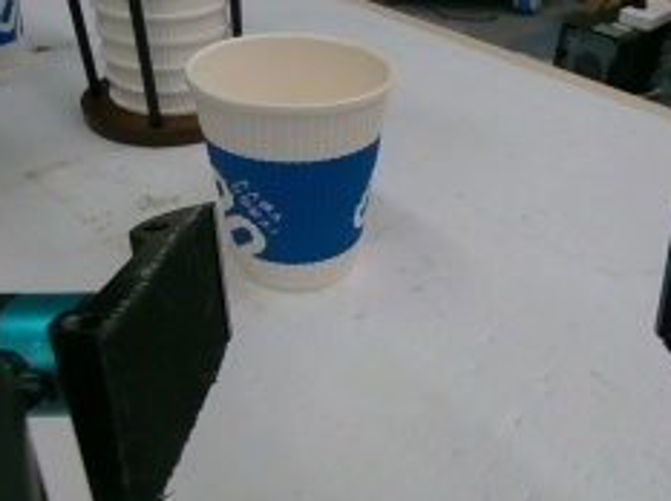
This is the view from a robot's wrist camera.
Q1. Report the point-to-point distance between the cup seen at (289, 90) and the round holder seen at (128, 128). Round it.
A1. Roughly 14 cm.

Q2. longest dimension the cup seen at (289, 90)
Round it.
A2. Roughly 11 cm.

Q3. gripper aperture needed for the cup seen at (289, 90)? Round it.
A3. Roughly 6 cm.

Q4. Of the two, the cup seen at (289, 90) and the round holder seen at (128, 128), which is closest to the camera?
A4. The cup.

